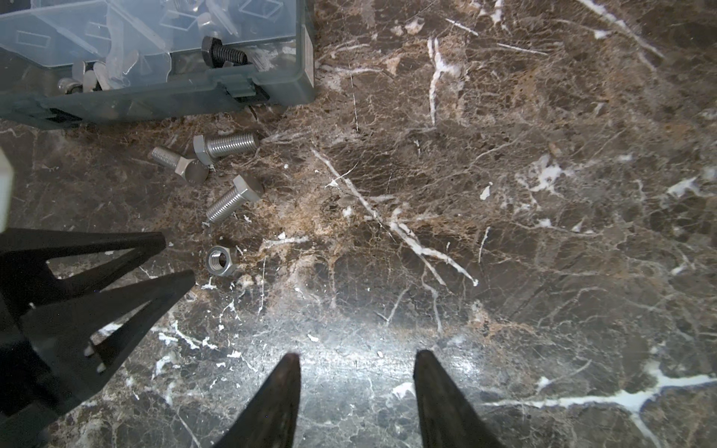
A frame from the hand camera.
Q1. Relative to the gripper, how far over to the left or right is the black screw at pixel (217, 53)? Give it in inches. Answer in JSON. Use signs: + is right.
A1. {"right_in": -4.9}

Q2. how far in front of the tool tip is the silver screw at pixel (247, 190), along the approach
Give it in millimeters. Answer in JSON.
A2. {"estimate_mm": 131}

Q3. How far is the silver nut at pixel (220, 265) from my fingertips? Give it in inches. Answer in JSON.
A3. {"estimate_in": 7.1}

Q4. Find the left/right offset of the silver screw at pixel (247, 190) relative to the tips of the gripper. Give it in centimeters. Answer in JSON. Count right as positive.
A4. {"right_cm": -9.1}

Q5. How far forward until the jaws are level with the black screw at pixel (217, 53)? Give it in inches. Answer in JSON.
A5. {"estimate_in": 7.7}

